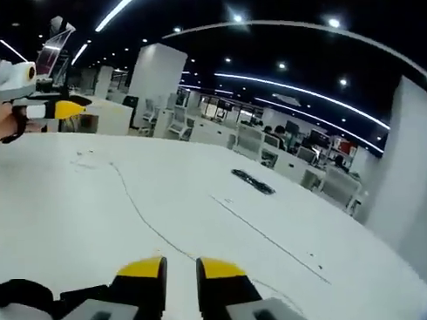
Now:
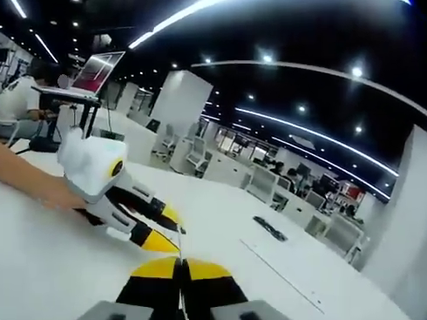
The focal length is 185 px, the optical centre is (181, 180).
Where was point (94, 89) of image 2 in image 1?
[46, 71]
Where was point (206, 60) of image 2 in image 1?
[176, 29]
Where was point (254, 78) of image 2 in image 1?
[229, 40]
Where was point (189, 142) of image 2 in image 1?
[170, 112]
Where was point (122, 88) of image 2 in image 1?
[97, 73]
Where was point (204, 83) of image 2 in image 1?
[178, 53]
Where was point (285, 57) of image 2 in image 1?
[257, 15]
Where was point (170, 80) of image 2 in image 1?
[143, 56]
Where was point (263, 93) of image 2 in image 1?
[240, 55]
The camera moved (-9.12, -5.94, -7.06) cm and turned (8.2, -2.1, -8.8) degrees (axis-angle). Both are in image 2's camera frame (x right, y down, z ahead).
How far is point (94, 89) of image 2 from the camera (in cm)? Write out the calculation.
In image 1: (46, 71)
Lens distortion: too large to triangulate
Estimated depth ≈ 69.0 cm
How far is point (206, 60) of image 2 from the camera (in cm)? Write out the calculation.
In image 1: (176, 29)
Lens distortion: too large to triangulate
Estimated depth ≈ 390.0 cm
